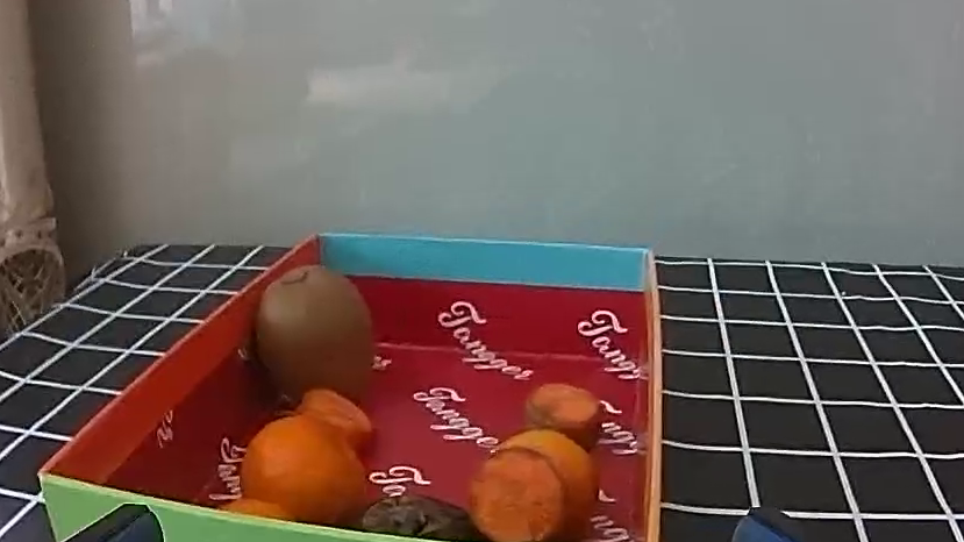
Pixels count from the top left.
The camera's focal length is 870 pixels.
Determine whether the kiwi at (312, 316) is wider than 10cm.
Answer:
no
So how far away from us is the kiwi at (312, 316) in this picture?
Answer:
Depth: 34.5cm.
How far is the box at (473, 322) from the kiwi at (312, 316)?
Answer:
Best guess: 10.5cm.
